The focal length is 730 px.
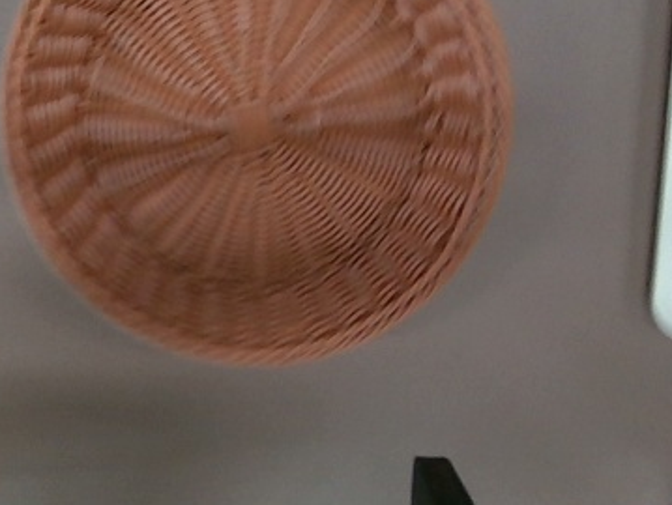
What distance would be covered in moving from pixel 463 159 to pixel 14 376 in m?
0.353

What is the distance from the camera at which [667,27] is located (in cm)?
46.8

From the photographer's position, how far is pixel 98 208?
45.7cm

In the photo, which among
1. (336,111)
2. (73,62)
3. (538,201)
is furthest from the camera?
(538,201)

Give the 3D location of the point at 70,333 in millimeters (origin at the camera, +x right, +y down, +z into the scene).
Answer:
(-191, 59, 506)

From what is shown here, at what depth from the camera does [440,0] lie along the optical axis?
403 millimetres

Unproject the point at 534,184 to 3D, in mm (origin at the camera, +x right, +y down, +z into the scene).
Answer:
(130, -46, 497)

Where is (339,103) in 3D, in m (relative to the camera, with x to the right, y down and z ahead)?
(0.001, -0.093, 0.452)

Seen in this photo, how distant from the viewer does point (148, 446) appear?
0.543 metres

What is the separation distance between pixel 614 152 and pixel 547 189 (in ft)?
0.158

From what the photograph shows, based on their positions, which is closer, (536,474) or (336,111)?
(336,111)

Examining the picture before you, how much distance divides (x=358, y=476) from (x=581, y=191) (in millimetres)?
266

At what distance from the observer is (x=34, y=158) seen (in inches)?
16.22

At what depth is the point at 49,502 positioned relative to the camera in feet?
1.820

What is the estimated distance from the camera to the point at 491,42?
0.403 m

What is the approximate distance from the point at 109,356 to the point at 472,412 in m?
0.271

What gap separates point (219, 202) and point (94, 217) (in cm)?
8.1

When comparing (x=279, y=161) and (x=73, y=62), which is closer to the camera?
(x=73, y=62)

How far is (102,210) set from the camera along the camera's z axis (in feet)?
1.506

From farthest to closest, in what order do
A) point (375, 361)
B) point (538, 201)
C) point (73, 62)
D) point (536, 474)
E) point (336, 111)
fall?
point (536, 474)
point (375, 361)
point (538, 201)
point (336, 111)
point (73, 62)

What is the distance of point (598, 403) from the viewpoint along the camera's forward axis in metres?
0.561

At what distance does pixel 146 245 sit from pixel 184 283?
3.5 centimetres
